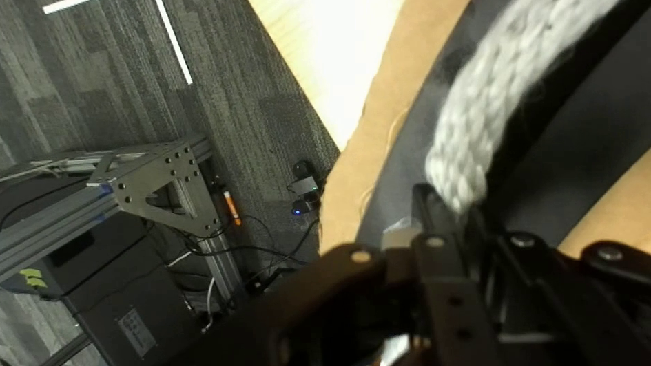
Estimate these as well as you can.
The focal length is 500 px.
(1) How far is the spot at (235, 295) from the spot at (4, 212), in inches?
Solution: 26.9
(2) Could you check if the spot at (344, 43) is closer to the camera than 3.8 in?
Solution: no
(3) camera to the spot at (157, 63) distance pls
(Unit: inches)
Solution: 58.1
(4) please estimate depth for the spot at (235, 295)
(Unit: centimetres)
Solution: 169.3
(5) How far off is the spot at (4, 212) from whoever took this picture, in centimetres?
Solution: 135.9
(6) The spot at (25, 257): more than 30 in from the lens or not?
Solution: yes
